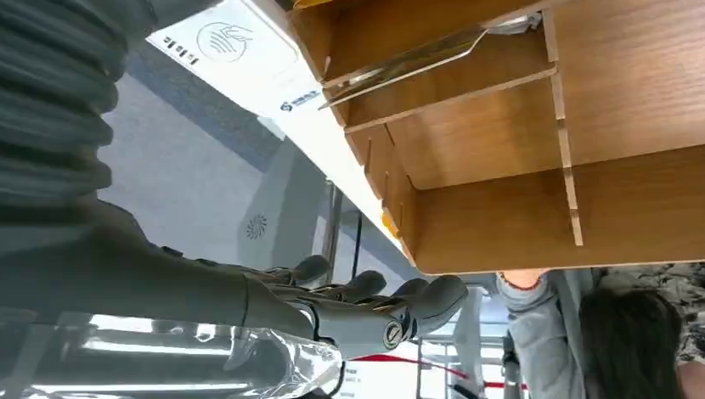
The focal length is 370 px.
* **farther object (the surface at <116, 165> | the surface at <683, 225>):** the surface at <116, 165>
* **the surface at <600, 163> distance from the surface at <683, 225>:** 5 centimetres
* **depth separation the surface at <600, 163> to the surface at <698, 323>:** 37 centimetres
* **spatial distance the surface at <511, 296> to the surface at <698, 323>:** 28 centimetres
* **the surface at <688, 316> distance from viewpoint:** 59 centimetres
